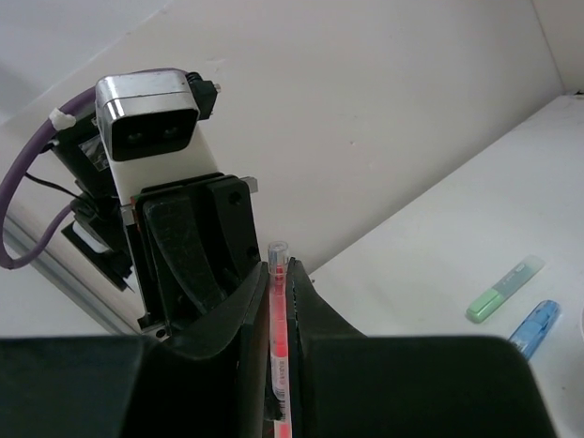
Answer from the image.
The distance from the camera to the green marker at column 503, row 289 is 466 mm.
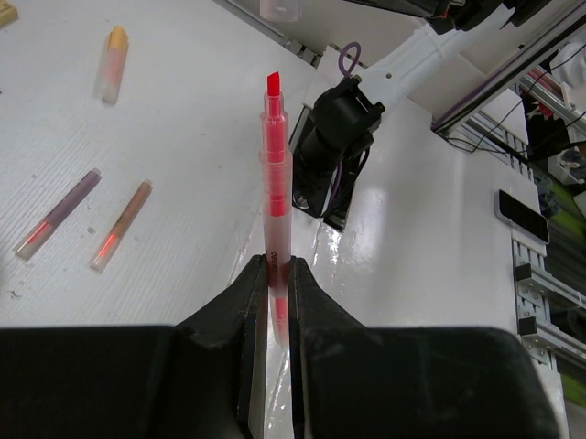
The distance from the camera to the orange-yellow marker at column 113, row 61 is 470 mm.
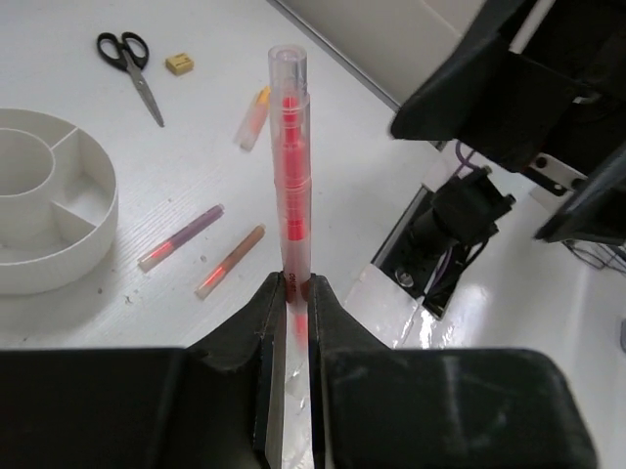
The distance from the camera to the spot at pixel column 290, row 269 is 126 mm.
